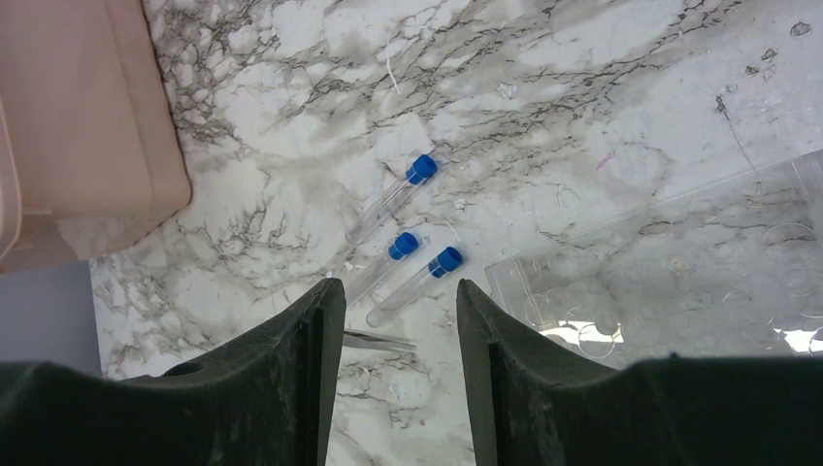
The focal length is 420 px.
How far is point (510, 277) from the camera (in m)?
0.237
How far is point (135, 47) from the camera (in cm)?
40.2
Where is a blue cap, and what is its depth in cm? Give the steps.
Position in the image: (421, 172)
Edge pixels: (410, 182), (432, 160)
Size in pixels = √((432 − 410)² + (182 − 160)²) = 31 px
True size ≈ 1.9 cm
Distance from the camera = focal length × true size ÷ size in pixels = 420 × 1.9 ÷ 31 = 25.7 cm
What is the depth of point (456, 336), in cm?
26.2
